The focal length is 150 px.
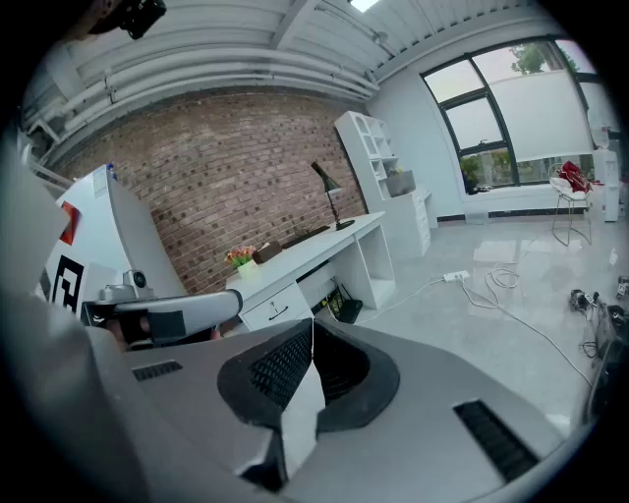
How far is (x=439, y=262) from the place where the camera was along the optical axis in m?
1.293

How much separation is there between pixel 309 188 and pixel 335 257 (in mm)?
744

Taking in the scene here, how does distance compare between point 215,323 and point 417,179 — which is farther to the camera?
point 417,179

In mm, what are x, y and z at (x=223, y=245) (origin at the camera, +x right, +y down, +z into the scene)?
(-700, -19, 1016)

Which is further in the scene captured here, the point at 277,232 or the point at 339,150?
the point at 339,150

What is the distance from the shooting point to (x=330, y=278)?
1.395 meters

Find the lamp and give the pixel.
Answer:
(329, 194)

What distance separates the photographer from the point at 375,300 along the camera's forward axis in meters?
1.126

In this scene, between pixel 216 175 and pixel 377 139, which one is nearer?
pixel 216 175

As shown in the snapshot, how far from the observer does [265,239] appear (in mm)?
1203

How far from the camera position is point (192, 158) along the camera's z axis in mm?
842

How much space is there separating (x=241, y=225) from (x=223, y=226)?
0.136m

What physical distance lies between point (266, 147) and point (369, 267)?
4.969 ft

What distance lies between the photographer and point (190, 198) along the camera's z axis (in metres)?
0.867

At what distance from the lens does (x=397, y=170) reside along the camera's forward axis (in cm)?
201.0

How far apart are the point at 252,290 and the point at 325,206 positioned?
1.180 meters

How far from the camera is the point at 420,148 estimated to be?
1.855 m

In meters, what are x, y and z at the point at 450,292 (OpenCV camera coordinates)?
(1.060, 0.353, 0.910)
